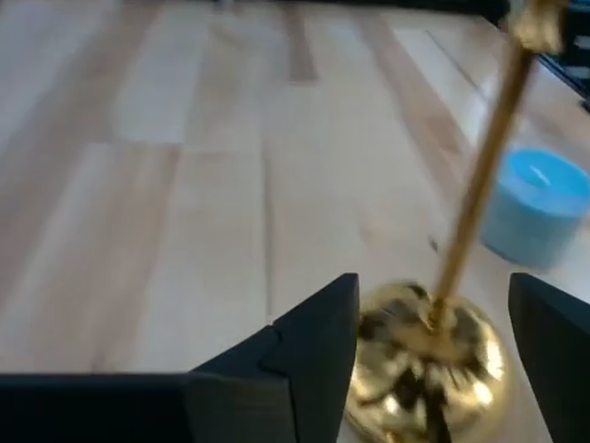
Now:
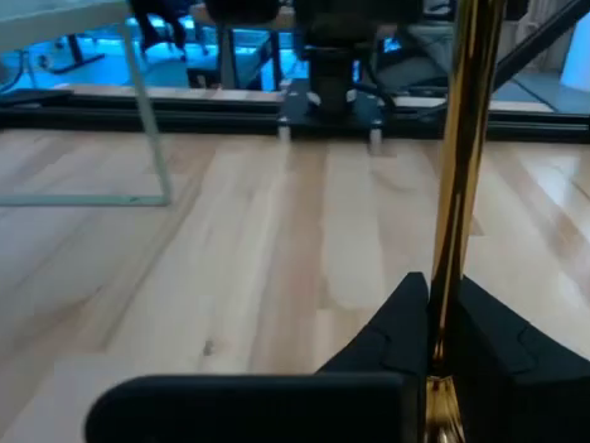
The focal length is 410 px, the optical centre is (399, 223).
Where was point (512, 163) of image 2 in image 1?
[378, 24]
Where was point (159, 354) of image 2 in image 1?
out of view
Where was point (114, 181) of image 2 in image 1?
out of view
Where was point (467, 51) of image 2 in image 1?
moved
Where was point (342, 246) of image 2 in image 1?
[146, 88]
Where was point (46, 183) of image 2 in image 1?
out of view
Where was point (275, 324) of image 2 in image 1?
[29, 155]
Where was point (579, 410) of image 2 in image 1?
on the gripper
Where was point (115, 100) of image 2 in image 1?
out of view
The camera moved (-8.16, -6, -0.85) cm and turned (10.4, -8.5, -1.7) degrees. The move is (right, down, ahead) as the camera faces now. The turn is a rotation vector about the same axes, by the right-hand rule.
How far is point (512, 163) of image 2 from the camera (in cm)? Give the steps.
Same point in image 1: (378, 24)
Lens distortion: small
Without the rotation = (378, 24) rotated by (-10.4, 8.5, 1.7) degrees = (443, 109)
Disparity in x = 443 - 512 = -69 px
Pixels from centre = 443 - 399 = 44 px
Depth = (focal length * move right - pixels from centre * move ahead) / disparity = (410 * (-8.16) - 44 * (-0.85)) / (-69) = (-3345.6 - (-37.4)) / (-69) = -3308.2 / (-69) = 47.9 cm
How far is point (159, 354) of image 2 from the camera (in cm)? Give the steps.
Same point in image 1: out of view, so can't triangulate
Estimated depth: about 22.0 cm
